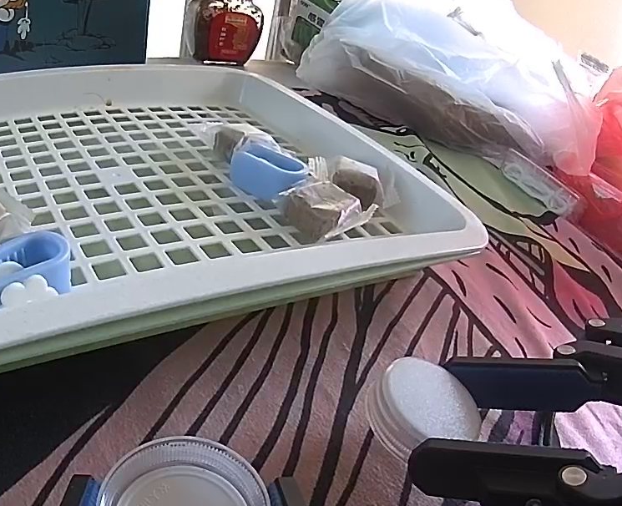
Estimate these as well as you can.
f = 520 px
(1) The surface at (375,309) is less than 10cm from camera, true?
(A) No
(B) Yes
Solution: A
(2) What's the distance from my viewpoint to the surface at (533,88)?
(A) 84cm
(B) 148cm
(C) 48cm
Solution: C
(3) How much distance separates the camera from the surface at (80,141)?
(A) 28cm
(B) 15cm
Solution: A
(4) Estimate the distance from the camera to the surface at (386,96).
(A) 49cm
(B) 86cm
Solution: A
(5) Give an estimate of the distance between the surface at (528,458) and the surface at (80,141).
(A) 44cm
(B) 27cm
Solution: B
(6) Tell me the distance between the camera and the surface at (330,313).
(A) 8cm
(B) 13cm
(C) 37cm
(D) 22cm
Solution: D
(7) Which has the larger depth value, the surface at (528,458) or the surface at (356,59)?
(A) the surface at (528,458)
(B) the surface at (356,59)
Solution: B
